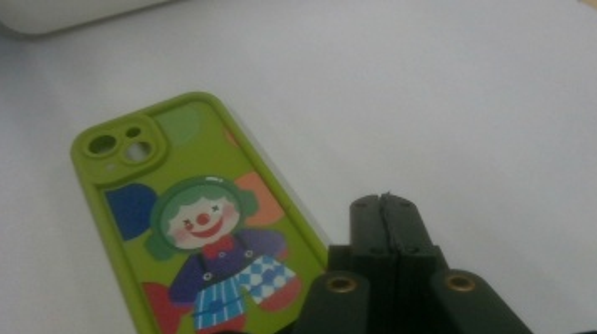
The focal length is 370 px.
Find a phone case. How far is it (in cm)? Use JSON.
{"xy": [216, 247], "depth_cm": 15.1}
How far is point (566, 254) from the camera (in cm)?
17.2
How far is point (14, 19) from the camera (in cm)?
21.7
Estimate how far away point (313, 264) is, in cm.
15.0
